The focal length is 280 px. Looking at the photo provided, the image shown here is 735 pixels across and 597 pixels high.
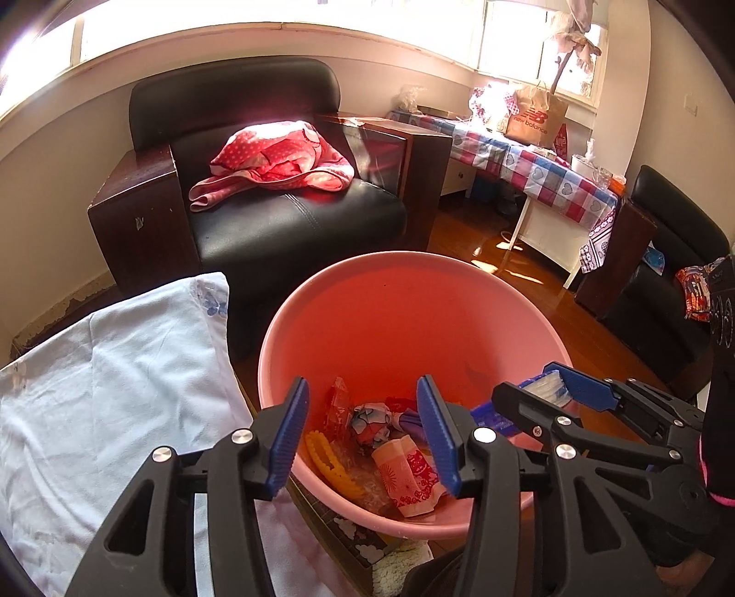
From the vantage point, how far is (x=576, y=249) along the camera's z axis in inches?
40.51

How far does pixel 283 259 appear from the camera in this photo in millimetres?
592

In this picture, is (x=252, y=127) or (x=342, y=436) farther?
(x=252, y=127)

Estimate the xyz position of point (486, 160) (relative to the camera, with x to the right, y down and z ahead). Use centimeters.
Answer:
(58.0, -72.6, 112.8)

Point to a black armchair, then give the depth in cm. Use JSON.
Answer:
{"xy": [285, 220], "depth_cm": 60.4}

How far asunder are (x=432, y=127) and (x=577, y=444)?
61.38 inches

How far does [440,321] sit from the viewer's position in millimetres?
283

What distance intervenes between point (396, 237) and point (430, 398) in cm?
70.5

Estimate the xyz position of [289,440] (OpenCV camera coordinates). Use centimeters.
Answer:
(-2.5, 4.3, 8.6)

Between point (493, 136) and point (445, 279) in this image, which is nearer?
point (445, 279)

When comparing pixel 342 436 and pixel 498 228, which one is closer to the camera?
pixel 342 436

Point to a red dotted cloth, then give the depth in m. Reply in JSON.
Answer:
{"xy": [276, 156], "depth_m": 0.695}

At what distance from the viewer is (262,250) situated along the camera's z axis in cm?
56.1

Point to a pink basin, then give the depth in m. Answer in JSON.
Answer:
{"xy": [413, 321], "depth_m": 0.285}

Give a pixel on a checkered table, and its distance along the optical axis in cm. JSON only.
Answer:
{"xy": [551, 170], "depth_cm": 90.9}

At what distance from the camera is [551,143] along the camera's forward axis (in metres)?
1.13

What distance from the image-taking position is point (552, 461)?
0.06m

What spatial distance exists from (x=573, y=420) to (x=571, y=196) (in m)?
1.24

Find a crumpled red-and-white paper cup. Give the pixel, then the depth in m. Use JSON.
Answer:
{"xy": [409, 477], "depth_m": 0.238}

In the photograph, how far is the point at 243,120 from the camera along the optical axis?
73.7cm

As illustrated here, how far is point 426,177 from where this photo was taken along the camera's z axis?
0.73 metres

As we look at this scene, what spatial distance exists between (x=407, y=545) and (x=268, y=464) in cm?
31.9

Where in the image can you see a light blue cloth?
(115, 391)
